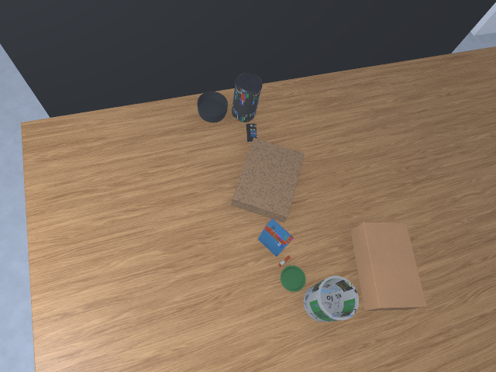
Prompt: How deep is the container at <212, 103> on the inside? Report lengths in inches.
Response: 1.1

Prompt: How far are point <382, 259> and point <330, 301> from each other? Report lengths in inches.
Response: 5.6

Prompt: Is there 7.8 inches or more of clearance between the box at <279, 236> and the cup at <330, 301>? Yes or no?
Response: No.

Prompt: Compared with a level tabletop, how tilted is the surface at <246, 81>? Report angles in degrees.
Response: 0

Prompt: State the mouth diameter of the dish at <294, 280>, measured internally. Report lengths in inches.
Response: 1.9

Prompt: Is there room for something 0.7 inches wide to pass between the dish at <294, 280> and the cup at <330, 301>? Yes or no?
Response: No.

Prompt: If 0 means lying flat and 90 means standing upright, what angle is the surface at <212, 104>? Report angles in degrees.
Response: 0

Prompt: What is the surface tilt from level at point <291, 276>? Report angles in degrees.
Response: 0

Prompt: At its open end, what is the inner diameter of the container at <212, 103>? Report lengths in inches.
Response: 3.1

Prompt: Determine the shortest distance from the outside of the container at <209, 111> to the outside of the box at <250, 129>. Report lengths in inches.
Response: 2.4

